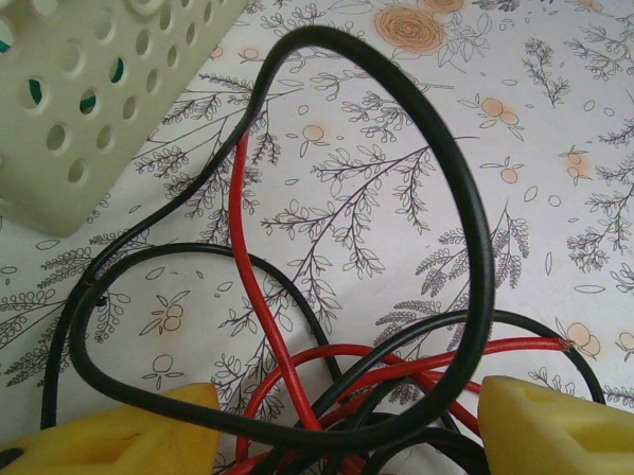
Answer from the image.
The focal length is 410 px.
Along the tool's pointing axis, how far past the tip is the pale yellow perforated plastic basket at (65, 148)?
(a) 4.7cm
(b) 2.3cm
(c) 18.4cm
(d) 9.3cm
a

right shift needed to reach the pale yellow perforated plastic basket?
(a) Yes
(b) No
b

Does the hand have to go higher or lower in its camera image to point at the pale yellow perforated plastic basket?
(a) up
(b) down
a

